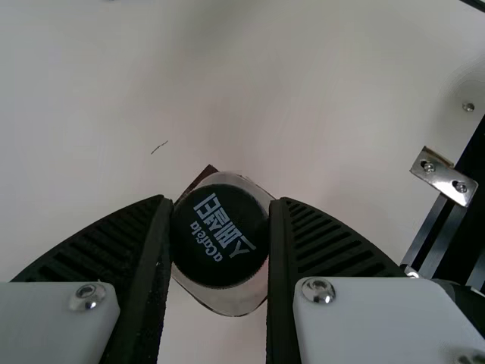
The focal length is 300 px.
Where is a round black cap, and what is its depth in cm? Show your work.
Location: (220, 243)
Edge pixels: (219, 184), (219, 287)
Span in pixels = 287 - 184 = 103 px
True span ≈ 3.9 cm
Distance from the camera = focal length * true span / span in pixels = 300 * 3.9 / 103 = 11.4 cm
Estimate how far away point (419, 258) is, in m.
0.305
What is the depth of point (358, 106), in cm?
34.6
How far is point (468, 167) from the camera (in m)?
0.331
